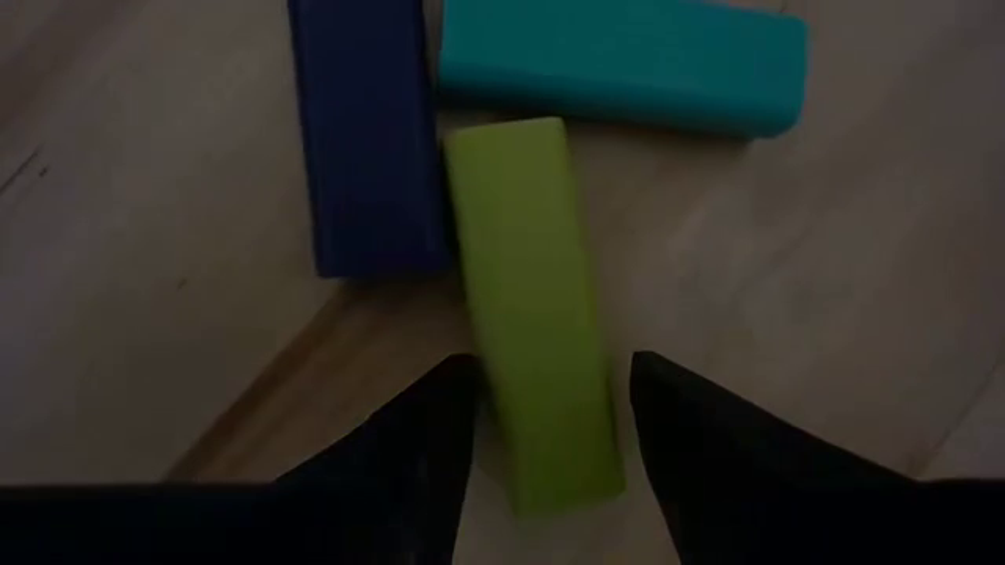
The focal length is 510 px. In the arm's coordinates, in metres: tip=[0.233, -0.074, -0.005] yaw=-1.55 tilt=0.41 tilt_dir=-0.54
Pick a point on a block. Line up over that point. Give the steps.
Block: at (525, 259)
Spot straight below the gripper: (552, 375)
Gap right in the picture ≈ -0.008 m
Gap up in the picture ≈ 0.024 m
Picture right, in the arm's axes = (cos(yaw), sin(yaw)) = (cos(-1.55), sin(-1.55)) = (0.021, -1.000)
Picture up, in the arm's axes = (-sin(yaw), cos(yaw)) = (1.000, 0.021)
Move = gap right × picture right + gap up × picture up = -0.008 × (0.021, -1.000) + 0.024 × (1.000, 0.021) = (0.024, 0.009) m
Goal = tip + move = (0.233, -0.074) + (0.024, 0.009) = (0.257, -0.065) m
Distance to move = √(0.024² + 0.009²) = 0.026 m
Lined up before the move (within 0.02 m)? 0.026 ≥ 0.02, so no
